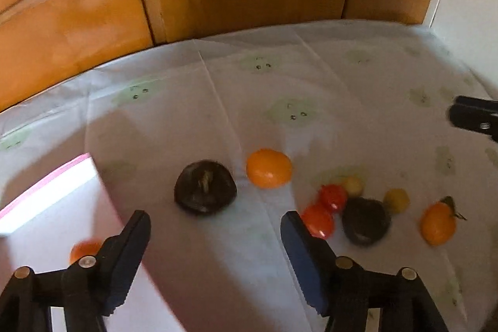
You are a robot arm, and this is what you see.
Question: Do you know how wide the round orange located at (269,169) is, in centimetres? A rough figure will do. Say it as you would aloud.
Answer: four centimetres

Question: How far away does the shallow pink-rimmed white cardboard tray located at (68,208) sit from the point where this was shot, in centimetres? A rough figure will do. Say it as you would aloud.
Answer: nineteen centimetres

Question: How far away does the round orange located at (269,169) sit from the point where this was shot, in centimetres? A rough figure will do. Say it as you would aloud.
Answer: nineteen centimetres

